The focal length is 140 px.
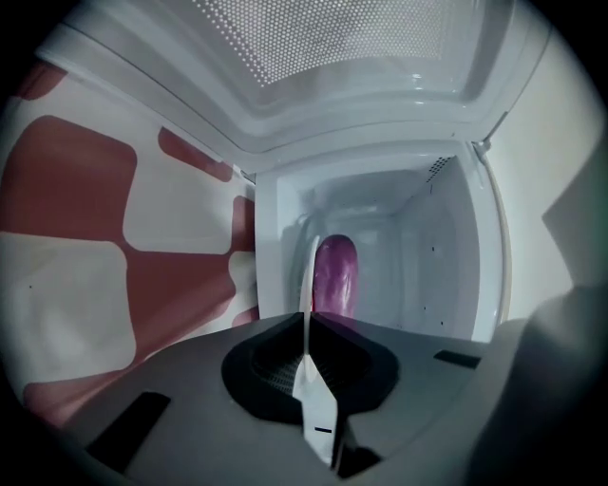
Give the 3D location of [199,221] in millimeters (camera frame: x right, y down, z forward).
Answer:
(-90, -19, 107)

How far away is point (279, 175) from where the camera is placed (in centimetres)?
14.1

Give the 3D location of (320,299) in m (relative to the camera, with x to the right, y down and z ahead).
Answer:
(0.015, 0.053, 0.129)

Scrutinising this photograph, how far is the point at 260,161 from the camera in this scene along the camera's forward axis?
0.123 m

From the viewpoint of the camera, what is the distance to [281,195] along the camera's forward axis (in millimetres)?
150

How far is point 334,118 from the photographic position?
0.081 meters

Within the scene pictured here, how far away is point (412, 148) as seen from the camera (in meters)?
0.094

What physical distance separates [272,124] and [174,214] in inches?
3.94

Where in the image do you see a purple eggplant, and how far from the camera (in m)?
[334,276], 0.130 m

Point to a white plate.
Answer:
(309,275)

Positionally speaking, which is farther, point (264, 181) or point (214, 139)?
point (264, 181)

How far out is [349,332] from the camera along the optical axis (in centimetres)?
7.3

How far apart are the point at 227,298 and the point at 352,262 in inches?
5.00

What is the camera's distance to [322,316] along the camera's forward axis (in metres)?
0.097

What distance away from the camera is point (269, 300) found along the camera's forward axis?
0.138 m

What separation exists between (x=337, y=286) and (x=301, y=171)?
118 millimetres

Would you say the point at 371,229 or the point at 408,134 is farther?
the point at 371,229

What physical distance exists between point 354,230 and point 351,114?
0.305m

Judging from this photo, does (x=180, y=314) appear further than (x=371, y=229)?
No
